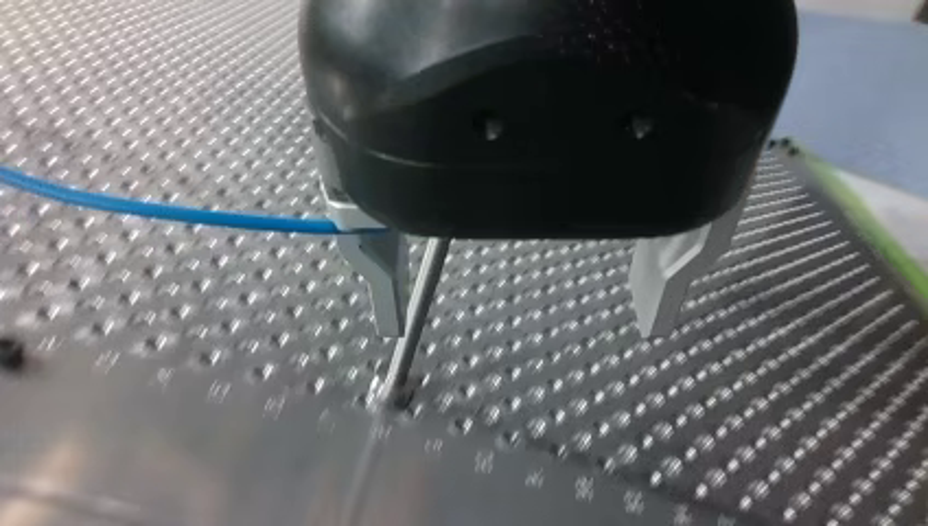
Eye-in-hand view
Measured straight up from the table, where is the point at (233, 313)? 0.0 centimeters
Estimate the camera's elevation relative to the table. 18.4 centimeters
